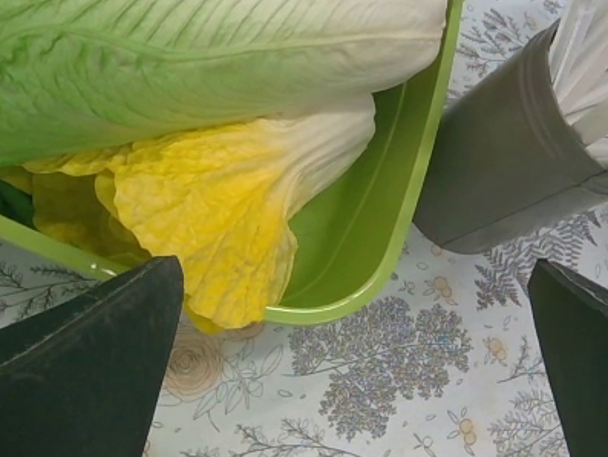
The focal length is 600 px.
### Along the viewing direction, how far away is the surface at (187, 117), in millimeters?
The camera is 255 millimeters from the surface at (187, 117).

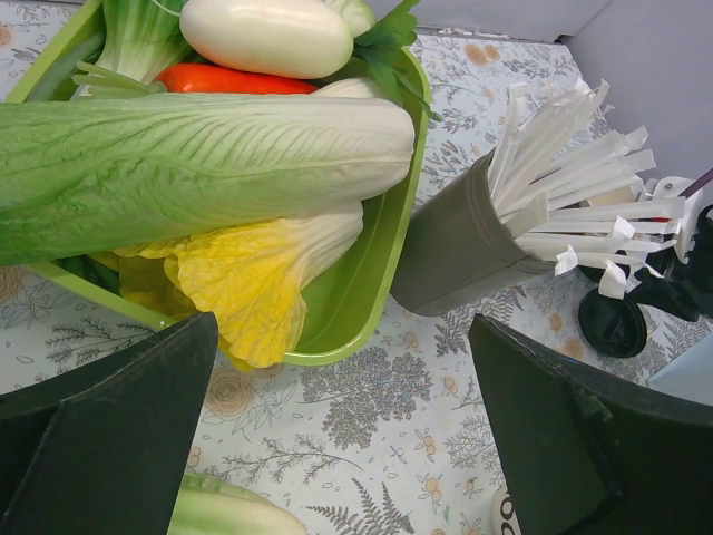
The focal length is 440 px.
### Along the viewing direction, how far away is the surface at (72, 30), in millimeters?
The camera is 294 millimeters from the surface at (72, 30).

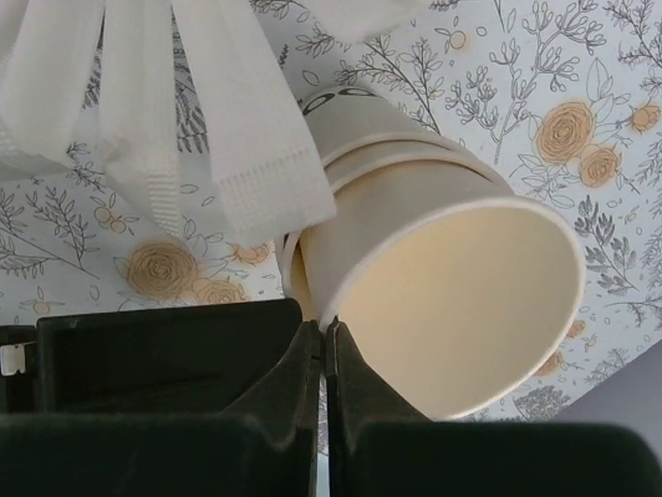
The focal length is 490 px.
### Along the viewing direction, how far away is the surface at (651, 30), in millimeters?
The camera is 285 millimeters from the surface at (651, 30).

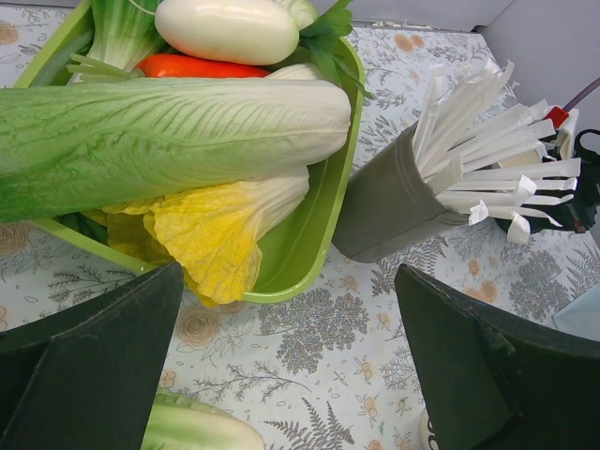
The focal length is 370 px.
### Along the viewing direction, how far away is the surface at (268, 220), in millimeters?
The camera is 328 millimeters from the surface at (268, 220).

